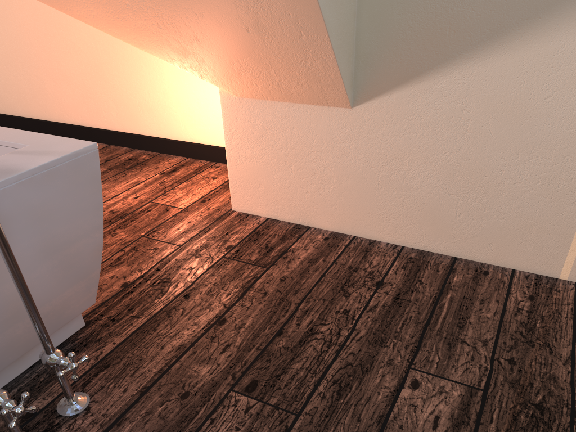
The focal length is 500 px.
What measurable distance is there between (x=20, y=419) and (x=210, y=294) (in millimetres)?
699

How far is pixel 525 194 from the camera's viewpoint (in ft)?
5.66

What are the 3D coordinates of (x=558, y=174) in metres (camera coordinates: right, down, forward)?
(0.89, -0.20, 1.64)

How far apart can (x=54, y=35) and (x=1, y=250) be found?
254 centimetres

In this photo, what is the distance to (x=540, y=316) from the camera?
1.65 m

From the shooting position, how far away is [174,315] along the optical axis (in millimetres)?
1710

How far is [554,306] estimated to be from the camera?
66.7 inches

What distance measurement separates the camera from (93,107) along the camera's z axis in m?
3.25

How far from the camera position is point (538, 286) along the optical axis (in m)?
1.79

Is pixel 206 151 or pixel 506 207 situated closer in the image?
pixel 506 207

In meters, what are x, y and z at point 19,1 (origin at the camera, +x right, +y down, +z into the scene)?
(-1.66, -1.45, 3.08)

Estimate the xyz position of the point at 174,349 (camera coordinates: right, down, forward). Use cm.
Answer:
(-36, 36, 157)

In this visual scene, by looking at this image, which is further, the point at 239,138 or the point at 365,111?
the point at 239,138

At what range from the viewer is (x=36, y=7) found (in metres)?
3.04

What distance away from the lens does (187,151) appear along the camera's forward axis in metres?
3.04

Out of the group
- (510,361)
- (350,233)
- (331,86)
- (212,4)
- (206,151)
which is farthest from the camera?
(206,151)

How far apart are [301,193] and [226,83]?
548mm

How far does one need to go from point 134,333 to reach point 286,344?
50 cm

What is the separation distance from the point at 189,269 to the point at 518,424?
1.24 meters

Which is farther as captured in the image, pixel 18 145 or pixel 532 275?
pixel 532 275

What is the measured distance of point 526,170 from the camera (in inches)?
66.2

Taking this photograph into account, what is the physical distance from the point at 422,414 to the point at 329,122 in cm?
111

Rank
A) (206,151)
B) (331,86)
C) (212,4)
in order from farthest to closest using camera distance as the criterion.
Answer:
(206,151), (331,86), (212,4)
